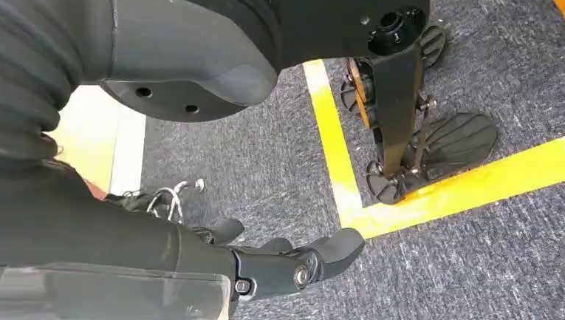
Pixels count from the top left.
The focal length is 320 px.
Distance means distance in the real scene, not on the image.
The vector from the spot at (509, 15) to the spot at (411, 102) has a length of 16.7 in.
As for the spot at (560, 96) and the spot at (292, 205), the farther away is the spot at (292, 205).
Along the camera's viewing axis, the spot at (312, 196) is 34.6 in out.
The depth gap between the spot at (411, 102) and the farther spot at (509, 15) is 9.0 in.
The camera sees the spot at (533, 298) at a depth of 20.4 in.
